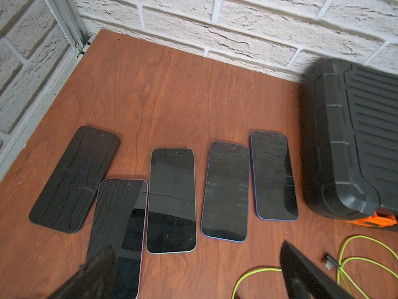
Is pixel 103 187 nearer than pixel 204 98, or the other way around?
pixel 103 187

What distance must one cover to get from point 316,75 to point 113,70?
42.1cm

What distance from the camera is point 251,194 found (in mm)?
280

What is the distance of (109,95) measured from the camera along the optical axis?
1.093 ft

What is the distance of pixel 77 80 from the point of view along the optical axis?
0.34 meters

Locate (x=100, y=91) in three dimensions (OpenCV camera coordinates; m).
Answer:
(-0.196, -0.106, 0.336)

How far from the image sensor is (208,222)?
9.87 inches

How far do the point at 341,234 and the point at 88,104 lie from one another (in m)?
0.49

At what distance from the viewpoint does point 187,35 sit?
1.273 feet

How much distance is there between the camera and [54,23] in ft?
1.05

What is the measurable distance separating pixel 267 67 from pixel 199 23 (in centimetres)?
18.4

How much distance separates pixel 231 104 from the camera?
0.36 m

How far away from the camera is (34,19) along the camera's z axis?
0.29 meters

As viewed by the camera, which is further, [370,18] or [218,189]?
[370,18]

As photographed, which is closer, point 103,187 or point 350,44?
point 103,187

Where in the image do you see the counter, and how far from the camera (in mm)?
(171, 90), 354 mm

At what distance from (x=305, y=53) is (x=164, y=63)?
0.31 m

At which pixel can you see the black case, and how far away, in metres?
(367, 145), 0.254 metres

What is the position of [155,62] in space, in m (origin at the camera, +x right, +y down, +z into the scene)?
(-0.099, -0.182, 0.382)
